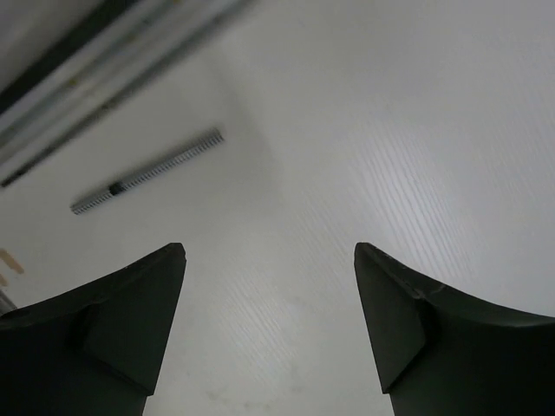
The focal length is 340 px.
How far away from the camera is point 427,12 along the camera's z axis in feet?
0.73

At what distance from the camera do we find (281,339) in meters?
0.29

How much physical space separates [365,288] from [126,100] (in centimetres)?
21.0

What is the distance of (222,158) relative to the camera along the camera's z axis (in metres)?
0.25

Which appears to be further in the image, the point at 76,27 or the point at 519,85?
the point at 76,27

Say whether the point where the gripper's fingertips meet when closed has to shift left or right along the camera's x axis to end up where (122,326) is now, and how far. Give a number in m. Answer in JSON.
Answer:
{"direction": "left", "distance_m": 0.038}

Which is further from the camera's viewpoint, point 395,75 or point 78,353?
point 395,75

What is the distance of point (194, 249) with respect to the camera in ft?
0.89

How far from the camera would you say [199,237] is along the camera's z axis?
268 millimetres

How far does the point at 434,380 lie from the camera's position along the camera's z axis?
0.07m

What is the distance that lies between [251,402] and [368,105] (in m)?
0.28

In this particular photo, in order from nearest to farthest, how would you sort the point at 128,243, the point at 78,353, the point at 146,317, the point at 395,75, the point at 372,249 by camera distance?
the point at 78,353, the point at 146,317, the point at 372,249, the point at 395,75, the point at 128,243

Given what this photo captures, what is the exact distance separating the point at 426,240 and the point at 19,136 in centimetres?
34.9

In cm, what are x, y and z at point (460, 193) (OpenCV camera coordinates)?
(13.8, -1.5, 25.7)

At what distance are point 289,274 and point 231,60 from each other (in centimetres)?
16.6

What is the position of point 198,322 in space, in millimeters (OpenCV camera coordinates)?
(-70, 94, 290)

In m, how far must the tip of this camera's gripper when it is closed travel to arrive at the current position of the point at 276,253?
0.12

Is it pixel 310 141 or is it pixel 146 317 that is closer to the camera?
pixel 146 317

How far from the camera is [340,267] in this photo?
275mm

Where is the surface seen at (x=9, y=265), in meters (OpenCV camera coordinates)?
(-0.222, 0.043, 0.275)

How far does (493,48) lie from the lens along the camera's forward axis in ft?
0.75

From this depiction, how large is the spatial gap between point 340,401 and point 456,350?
0.965 feet

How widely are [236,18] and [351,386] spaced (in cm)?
31.6

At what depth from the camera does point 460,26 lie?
22.4 cm

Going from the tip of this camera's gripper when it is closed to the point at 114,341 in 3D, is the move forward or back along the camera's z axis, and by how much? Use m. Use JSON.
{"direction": "back", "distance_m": 0.061}

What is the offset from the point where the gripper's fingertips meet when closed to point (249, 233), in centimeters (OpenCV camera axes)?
(-1.8, 0.0, 11.7)

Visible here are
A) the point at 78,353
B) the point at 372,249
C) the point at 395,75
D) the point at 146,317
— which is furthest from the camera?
the point at 395,75
